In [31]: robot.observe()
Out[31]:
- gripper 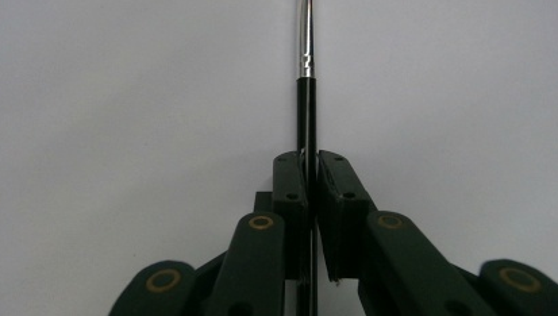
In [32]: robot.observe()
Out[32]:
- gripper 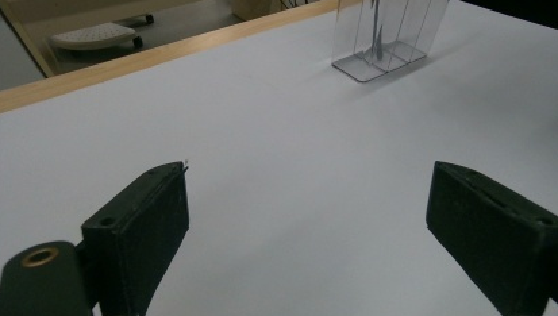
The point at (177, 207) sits 3.4 inches from the camera.
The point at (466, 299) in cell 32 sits 7.1 inches from the camera.
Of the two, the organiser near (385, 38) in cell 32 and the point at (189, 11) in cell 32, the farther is the point at (189, 11) in cell 32.
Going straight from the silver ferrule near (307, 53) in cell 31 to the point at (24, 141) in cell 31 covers 4.5 inches.
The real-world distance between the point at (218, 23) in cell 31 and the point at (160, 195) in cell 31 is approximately 2.9 inches.
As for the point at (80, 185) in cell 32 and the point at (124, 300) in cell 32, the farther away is the point at (80, 185) in cell 32.
